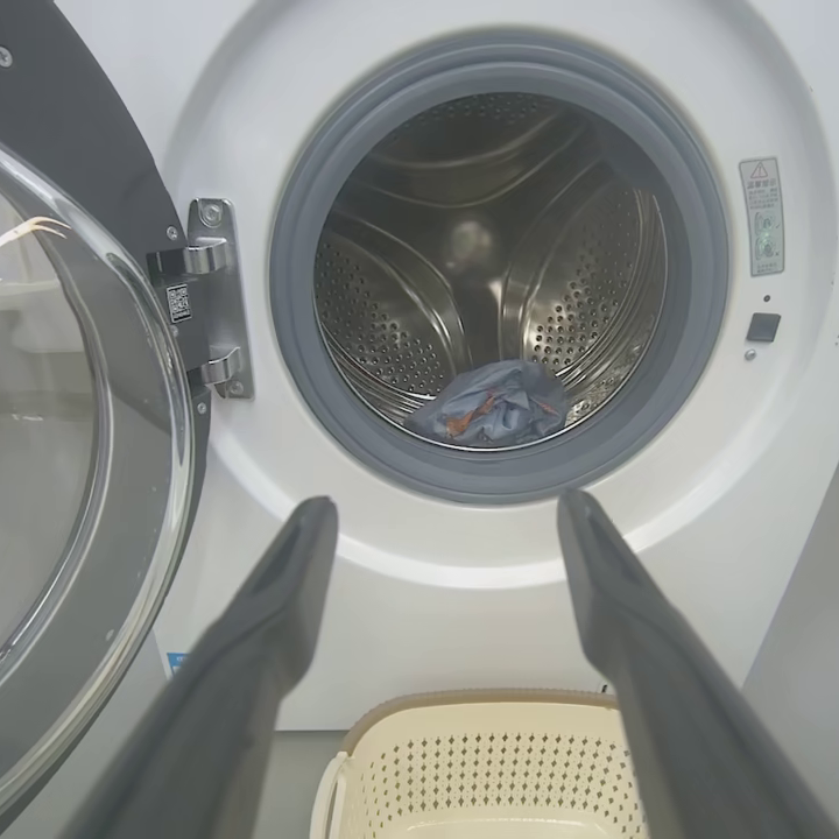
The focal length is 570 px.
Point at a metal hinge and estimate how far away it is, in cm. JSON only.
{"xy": [196, 272], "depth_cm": 36.4}
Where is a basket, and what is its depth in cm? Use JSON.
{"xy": [495, 765], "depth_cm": 53.5}
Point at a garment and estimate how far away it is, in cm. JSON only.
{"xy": [501, 406], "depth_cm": 57.3}
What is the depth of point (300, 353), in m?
0.424
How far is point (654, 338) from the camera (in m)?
0.467
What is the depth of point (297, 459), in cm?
46.5
